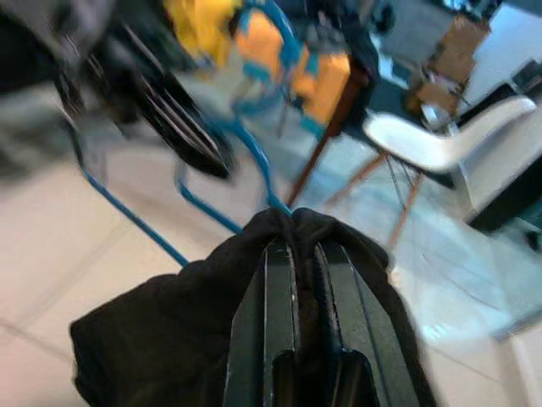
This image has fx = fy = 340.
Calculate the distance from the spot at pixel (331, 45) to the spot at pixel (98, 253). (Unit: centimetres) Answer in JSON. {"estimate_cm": 87.6}
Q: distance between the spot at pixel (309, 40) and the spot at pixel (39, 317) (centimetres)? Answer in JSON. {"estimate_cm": 97.7}
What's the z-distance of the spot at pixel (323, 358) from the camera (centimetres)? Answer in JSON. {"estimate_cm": 7.3}
